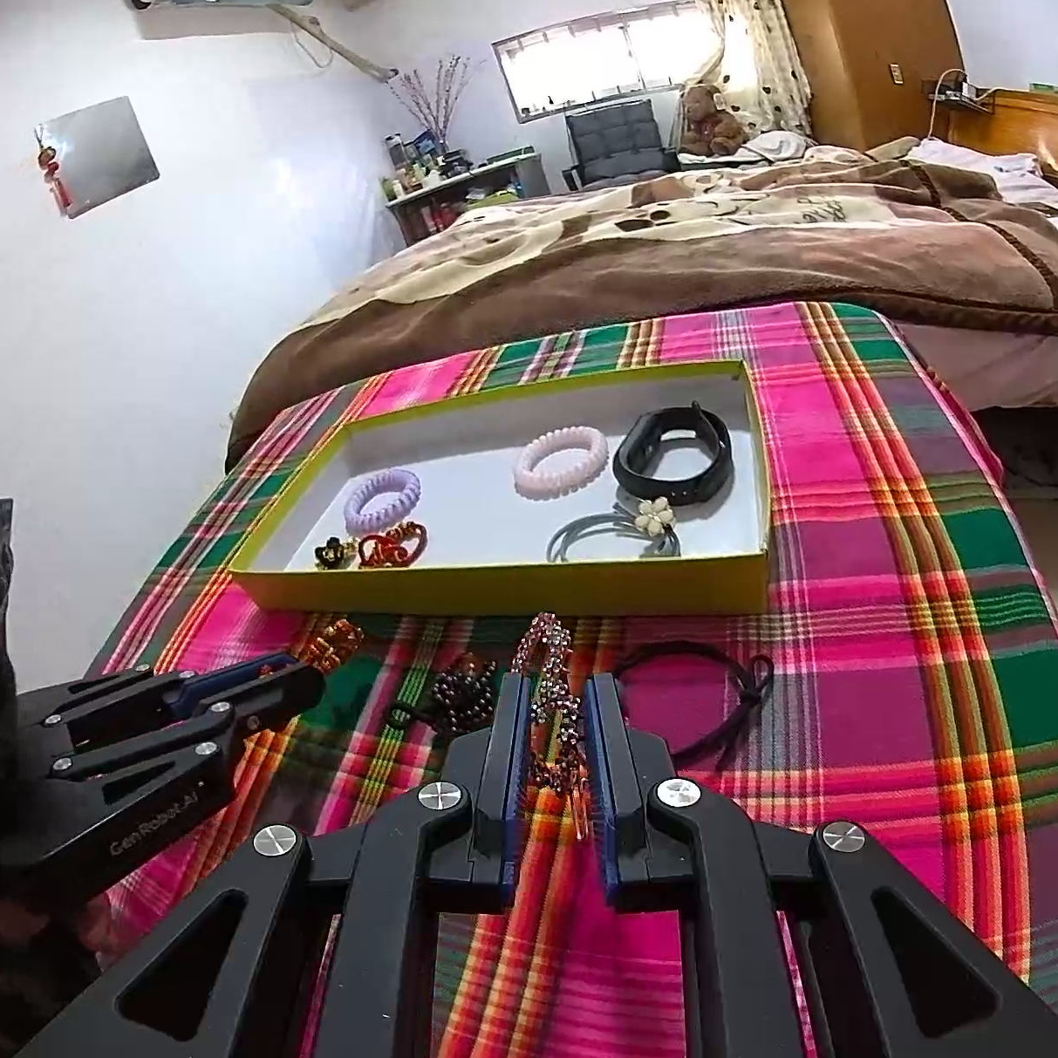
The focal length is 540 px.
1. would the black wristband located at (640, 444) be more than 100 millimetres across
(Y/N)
N.
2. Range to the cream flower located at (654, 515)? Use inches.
About 8.7 inches.
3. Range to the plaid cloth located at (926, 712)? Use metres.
About 0.141 metres.
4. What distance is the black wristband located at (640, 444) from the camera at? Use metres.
About 0.261 metres.
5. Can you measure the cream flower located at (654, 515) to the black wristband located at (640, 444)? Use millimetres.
About 56 millimetres.
